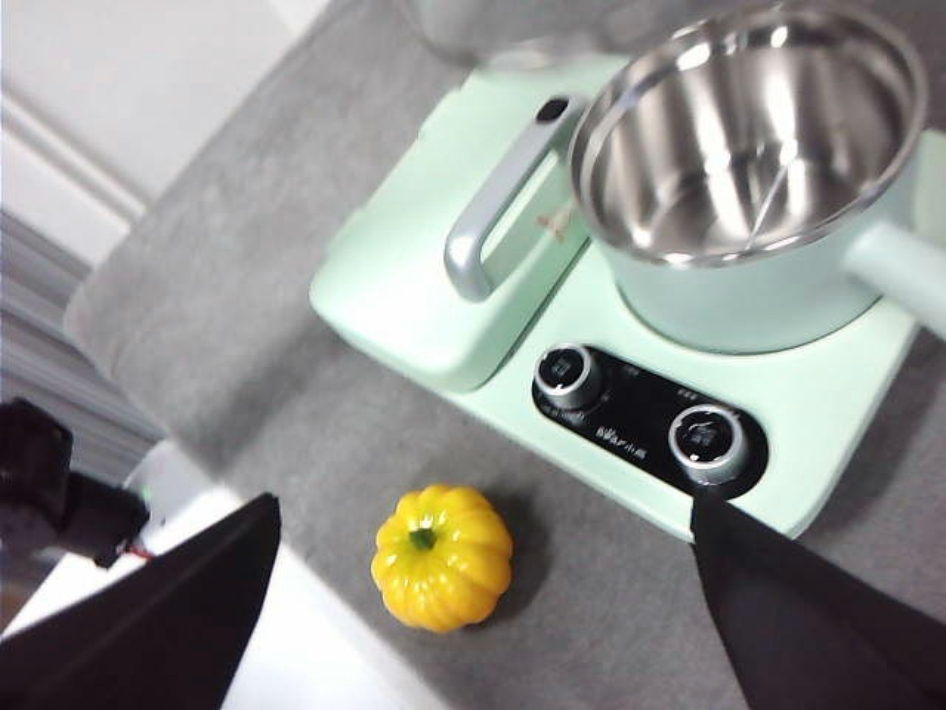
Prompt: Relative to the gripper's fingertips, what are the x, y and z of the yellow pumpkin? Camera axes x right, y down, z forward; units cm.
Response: (-2.5, 9.0, 24.0)

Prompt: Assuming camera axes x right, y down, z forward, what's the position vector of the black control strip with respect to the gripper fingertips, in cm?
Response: (7.9, -0.1, 22.8)

